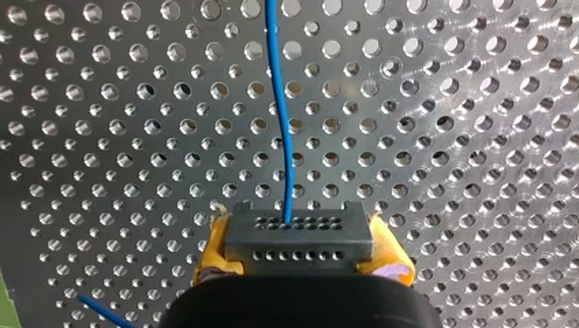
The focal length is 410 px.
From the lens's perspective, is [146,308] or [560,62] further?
[146,308]

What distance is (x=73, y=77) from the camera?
0.729 feet

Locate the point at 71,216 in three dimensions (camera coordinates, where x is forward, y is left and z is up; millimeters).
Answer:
(263, 140, -26)

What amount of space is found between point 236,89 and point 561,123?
174 millimetres

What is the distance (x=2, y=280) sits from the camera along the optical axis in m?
0.288

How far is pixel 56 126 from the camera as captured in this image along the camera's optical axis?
0.772 ft

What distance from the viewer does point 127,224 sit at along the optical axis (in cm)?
26.1

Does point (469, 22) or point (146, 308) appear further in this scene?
point (146, 308)

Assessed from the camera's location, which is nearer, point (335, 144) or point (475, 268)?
point (335, 144)

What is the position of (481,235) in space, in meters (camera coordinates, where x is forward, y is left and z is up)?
(0.252, -0.116, -0.037)

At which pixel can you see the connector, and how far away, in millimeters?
(298,239), 111 millimeters

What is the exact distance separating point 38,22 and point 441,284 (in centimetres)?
28.0

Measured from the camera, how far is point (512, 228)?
0.813 ft

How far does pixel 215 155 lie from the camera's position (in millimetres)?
237

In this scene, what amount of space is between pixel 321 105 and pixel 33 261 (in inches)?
8.68

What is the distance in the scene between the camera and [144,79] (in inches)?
8.70

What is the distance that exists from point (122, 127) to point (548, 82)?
231 mm

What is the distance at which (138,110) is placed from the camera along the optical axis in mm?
228
